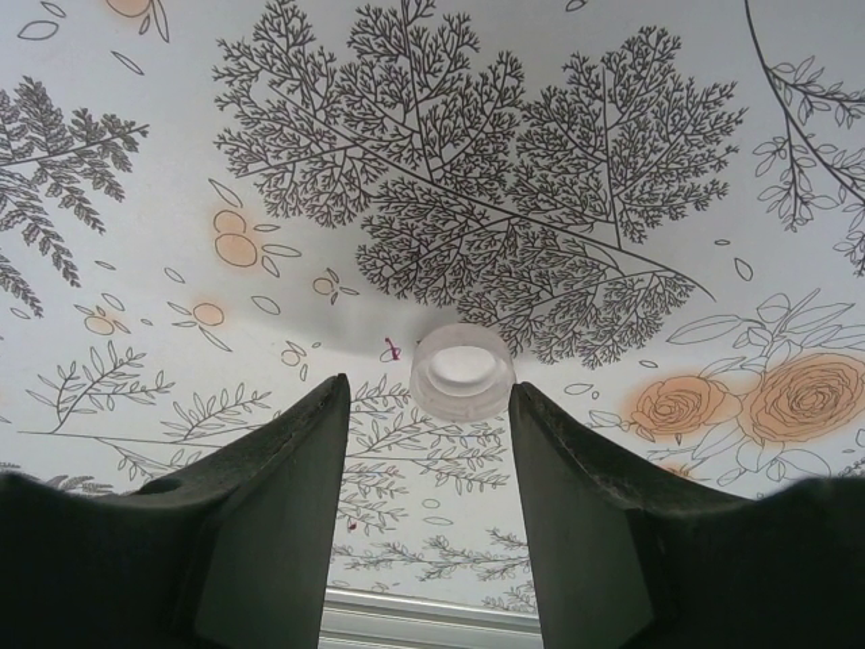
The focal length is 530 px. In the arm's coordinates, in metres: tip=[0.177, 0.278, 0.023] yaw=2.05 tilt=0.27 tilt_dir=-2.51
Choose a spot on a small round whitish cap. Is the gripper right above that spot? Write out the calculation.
Small round whitish cap: at (464, 377)
Where the gripper would land: (431, 360)
Offset right in the image ≈ 0.010 m
Offset up in the image ≈ -0.007 m
Image right, in the arm's axes = (cos(yaw), sin(yaw)) = (cos(2.05), sin(2.05)) = (-0.461, 0.887)
Image up, in the arm's axes = (-sin(yaw), cos(yaw)) = (-0.887, -0.461)
Move = offset right * image right + offset up * image up = 0.010 * (-0.461, 0.887) + (-0.007) * (-0.887, -0.461) = (0.002, 0.012) m
Target = tip + move = (0.177, 0.278) + (0.002, 0.012) = (0.179, 0.290) m
Length of the move = sqrt(0.002^2 + 0.012^2) = 0.012 m
Lined up (within 0.02 m)? 0.012 < 0.02, so yes
